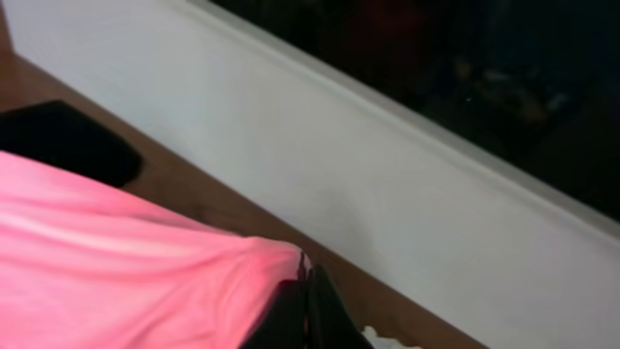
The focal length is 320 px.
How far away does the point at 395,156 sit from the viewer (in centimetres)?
57.7

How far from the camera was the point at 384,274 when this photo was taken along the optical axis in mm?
738

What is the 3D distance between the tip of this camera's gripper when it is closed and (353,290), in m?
0.663

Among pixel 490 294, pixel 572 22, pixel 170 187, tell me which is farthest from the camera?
pixel 170 187

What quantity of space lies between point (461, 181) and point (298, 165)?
0.318m

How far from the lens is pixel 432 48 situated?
51.0cm

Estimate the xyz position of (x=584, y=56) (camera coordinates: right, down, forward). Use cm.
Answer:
(39.2, -16.5, 44.0)

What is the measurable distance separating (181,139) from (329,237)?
0.441 meters

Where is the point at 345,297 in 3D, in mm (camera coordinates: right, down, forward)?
(84, 272, 689)

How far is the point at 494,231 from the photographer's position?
56.9cm

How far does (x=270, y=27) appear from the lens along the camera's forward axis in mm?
600

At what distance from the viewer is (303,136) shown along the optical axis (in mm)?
638

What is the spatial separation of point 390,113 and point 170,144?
570 mm

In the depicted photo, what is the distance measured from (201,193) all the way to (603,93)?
0.771 m

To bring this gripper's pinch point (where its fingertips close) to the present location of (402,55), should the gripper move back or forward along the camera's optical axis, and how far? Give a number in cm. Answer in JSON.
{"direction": "forward", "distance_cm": 43.9}

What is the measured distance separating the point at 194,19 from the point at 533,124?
0.633 m

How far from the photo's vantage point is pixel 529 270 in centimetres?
58.0

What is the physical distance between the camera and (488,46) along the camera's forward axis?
47.8 centimetres

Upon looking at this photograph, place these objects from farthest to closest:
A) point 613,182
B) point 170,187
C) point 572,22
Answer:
1. point 170,187
2. point 613,182
3. point 572,22

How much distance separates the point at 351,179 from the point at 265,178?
0.692 feet

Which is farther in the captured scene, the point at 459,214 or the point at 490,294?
the point at 490,294

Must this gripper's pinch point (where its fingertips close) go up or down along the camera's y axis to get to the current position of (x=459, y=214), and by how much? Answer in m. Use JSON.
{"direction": "down", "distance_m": 0.042}

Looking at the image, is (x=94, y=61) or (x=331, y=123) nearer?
(x=331, y=123)

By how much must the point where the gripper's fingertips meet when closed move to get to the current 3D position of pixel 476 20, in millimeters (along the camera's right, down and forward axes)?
(255, -264, 375)

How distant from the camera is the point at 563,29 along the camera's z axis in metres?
0.435

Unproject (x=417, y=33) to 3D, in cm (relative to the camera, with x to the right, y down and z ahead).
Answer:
(17.9, -22.7, 50.9)

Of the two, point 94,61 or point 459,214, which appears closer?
point 459,214
